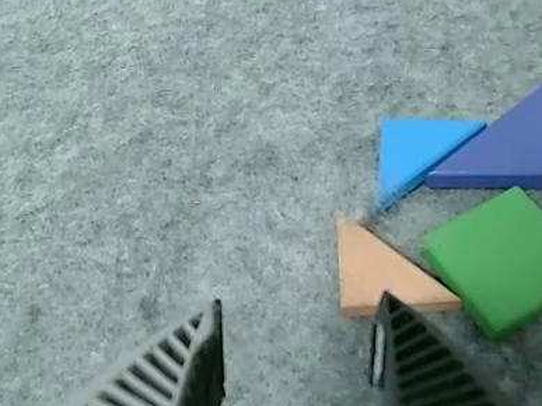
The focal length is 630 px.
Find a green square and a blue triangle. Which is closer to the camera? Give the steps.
Green square: at (500, 255), depth ≈ 17.1 cm
Blue triangle: at (534, 147), depth ≈ 19.3 cm
Comparison: 17.1 < 19.3
Closer: green square
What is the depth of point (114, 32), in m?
0.231
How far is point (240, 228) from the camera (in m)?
0.189
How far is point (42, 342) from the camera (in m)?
0.175
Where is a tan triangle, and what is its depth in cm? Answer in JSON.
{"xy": [371, 266], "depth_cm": 17.8}
